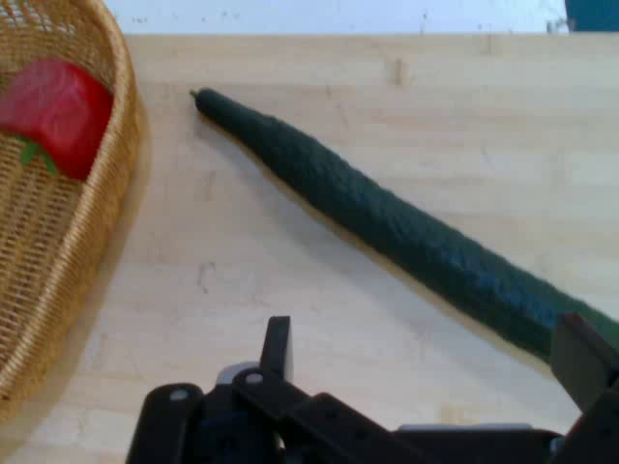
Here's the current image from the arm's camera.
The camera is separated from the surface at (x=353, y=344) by 372 millimetres.
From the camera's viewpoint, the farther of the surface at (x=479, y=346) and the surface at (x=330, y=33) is the surface at (x=330, y=33).
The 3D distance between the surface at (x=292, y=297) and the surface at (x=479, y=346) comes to 122 millimetres.
